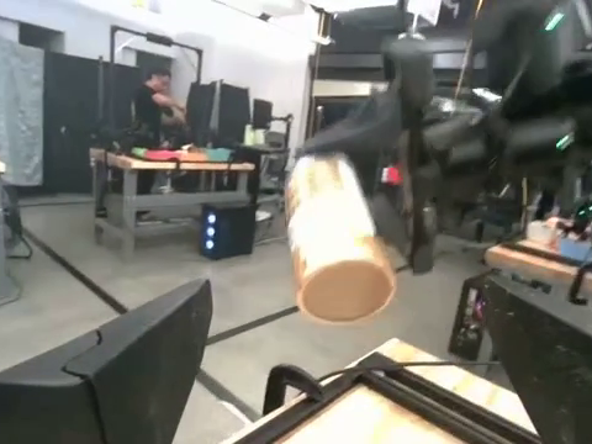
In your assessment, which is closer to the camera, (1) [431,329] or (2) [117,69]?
(1) [431,329]

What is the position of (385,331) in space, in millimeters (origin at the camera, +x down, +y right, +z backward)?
(752, 617, -2713)

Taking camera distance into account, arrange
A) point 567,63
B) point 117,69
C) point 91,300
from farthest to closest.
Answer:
point 117,69, point 91,300, point 567,63

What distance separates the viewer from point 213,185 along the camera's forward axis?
3.880 m

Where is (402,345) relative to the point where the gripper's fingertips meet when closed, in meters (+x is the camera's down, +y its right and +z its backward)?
(0.240, 0.208, -0.715)

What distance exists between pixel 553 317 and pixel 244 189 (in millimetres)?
3986

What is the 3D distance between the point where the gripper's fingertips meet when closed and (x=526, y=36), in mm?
266

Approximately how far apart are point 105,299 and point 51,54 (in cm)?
319.7

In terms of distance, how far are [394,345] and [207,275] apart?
2.691m

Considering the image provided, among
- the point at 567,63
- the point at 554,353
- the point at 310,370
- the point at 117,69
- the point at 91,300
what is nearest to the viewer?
the point at 554,353

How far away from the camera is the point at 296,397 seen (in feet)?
2.009

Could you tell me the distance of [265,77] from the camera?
5.024 metres

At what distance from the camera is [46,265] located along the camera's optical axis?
315.2 centimetres

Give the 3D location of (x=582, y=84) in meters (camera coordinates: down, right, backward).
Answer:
(-0.102, 0.213, -0.284)

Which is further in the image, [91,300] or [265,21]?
[265,21]

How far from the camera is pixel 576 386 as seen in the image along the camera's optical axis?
0.071 m

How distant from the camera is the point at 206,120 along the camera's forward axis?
4.170 meters

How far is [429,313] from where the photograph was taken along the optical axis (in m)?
3.058

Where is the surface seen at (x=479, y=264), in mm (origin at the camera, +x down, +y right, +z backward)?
(483, 2078, -4412)

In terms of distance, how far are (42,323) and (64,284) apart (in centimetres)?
55.6

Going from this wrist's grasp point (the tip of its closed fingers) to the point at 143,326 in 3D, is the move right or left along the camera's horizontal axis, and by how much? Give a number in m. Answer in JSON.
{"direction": "left", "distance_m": 0.044}

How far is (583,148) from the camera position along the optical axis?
0.998ft

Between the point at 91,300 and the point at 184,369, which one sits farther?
the point at 91,300

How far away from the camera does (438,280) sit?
379.4 centimetres

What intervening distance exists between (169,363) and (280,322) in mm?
2685

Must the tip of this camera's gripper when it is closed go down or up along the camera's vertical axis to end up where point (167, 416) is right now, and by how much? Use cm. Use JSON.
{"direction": "down", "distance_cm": 1.9}
